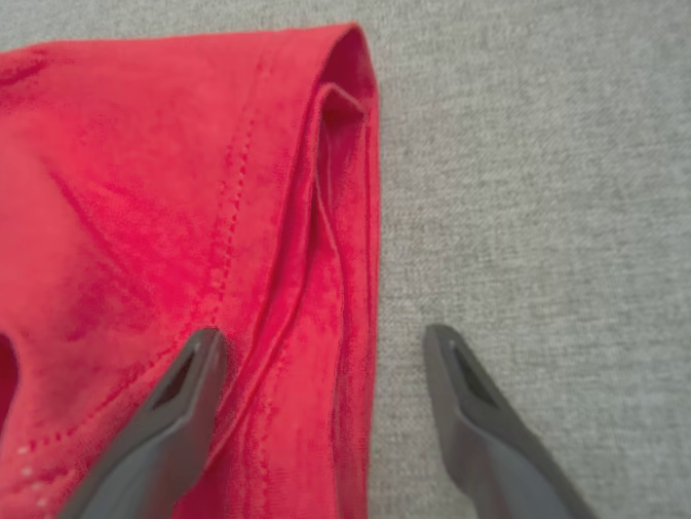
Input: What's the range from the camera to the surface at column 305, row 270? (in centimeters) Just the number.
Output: 10.1
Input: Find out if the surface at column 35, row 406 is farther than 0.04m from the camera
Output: yes
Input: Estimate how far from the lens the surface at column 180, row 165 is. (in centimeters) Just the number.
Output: 11.2
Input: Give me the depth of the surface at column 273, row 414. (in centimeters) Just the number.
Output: 8.8
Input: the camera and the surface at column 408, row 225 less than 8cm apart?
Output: no
